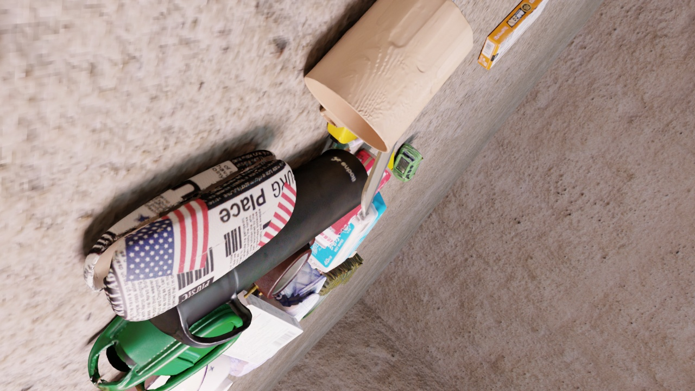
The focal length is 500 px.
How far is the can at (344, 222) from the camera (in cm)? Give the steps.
Opposite edges: (369, 152), (322, 246)
Actual span parallel to the image plane ≈ 13.7 cm
Span in the image = √((369 - 322)² + (246 - 152)²) = 105 px
Depth = focal length × actual span / span in the image = 500 × 13.7 / 105 = 65.2 cm
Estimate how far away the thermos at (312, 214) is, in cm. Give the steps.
Opposite edges: (356, 157), (179, 342)
Actual span parallel to the image plane ≈ 23.0 cm
Span in the image = √((356 - 179)² + (342 - 157)²) = 256 px
Depth = focal length × actual span / span in the image = 500 × 23.0 / 256 = 44.9 cm
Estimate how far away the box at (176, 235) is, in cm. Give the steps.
Opposite edges: (93, 289), (284, 162)
Actual span parallel to the image plane ≈ 15.8 cm
Span in the image = √((284 - 93)² + (289 - 162)²) = 229 px
Depth = focal length × actual span / span in the image = 500 × 15.8 / 229 = 34.5 cm
